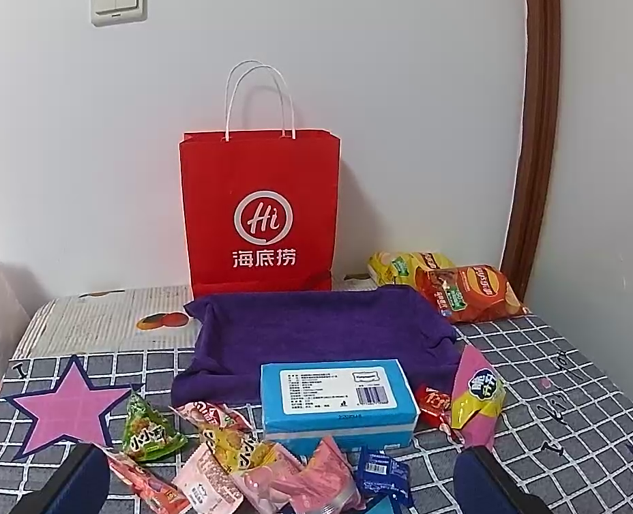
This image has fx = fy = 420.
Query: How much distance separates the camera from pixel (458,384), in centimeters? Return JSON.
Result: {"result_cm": 43.0}
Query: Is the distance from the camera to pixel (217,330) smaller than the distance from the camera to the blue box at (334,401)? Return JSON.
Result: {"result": false}
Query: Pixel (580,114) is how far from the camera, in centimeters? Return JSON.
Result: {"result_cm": 69.5}
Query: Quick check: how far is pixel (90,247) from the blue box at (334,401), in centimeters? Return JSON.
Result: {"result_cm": 52.2}
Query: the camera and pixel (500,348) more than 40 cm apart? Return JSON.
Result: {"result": true}
